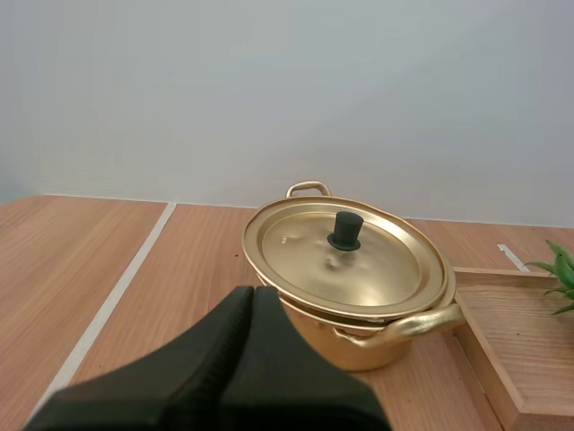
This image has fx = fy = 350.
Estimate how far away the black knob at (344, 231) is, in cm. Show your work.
Real span ≈ 3.2 cm
Opposite edges: (342, 250), (347, 211)
Apparent span = √((347 − 342)² + (250 − 211)²) = 39 px
Depth = focal length × real span / apparent span = 350 × 3.2 / 39 = 28.7 cm
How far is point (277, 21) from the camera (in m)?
0.383
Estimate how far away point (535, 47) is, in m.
0.398
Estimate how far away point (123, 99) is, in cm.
42.4
